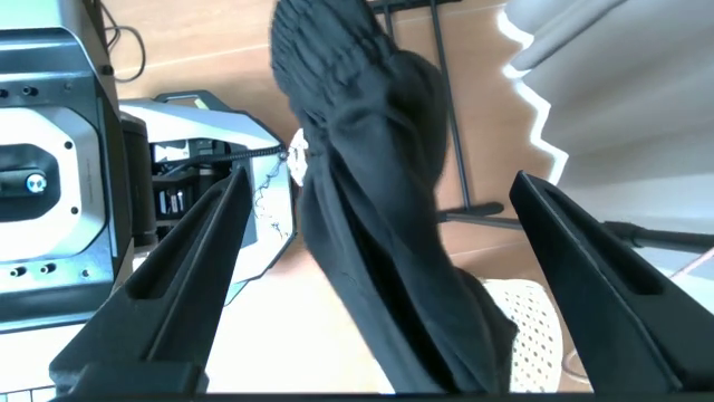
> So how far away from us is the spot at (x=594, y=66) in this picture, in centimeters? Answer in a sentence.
From the lens, the spot at (x=594, y=66) is about 99.1 centimeters away.
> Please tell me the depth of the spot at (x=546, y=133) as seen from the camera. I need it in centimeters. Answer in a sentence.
The spot at (x=546, y=133) appears at a camera distance of 127.2 centimeters.
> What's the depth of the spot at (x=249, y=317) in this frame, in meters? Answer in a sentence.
The spot at (x=249, y=317) lies at roughly 1.224 meters from the camera.
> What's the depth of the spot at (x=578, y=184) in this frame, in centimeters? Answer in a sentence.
The camera is separated from the spot at (x=578, y=184) by 118.4 centimeters.
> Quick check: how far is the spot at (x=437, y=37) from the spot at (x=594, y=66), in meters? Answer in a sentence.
Measured point to point, the spot at (x=437, y=37) and the spot at (x=594, y=66) are 0.501 meters apart.
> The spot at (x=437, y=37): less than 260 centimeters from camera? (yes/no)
yes
